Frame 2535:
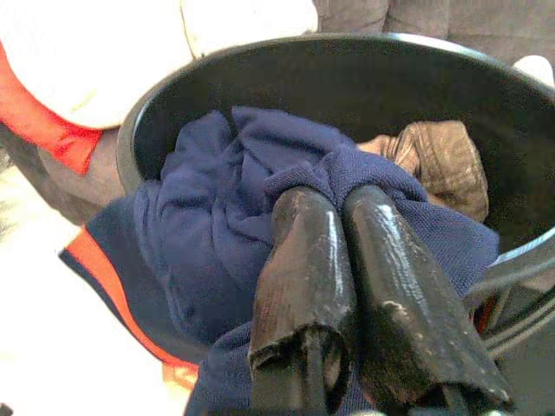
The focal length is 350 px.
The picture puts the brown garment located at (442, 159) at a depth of 30.5 centimetres.
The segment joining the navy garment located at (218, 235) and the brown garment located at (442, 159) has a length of 24.0 centimetres.
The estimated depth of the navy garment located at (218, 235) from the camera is 14.0 centimetres.
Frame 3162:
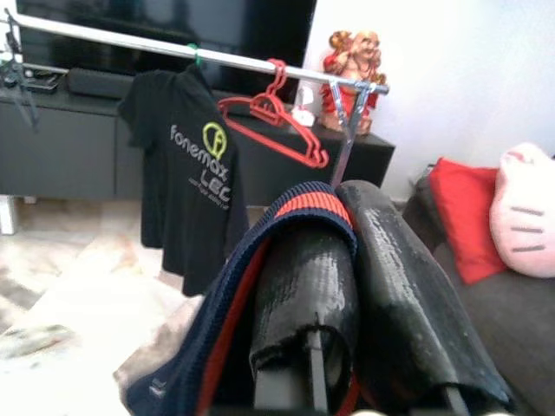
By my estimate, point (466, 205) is 102.1 centimetres from the camera.
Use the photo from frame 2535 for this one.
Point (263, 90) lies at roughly 34.8 centimetres from the camera.
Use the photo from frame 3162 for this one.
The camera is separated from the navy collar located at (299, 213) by 6.4 centimetres.
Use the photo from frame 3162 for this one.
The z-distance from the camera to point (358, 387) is 7.0 centimetres.
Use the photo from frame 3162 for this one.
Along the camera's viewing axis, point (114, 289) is 120.6 centimetres out.
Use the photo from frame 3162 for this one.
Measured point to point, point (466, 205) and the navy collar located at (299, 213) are 110.1 centimetres apart.
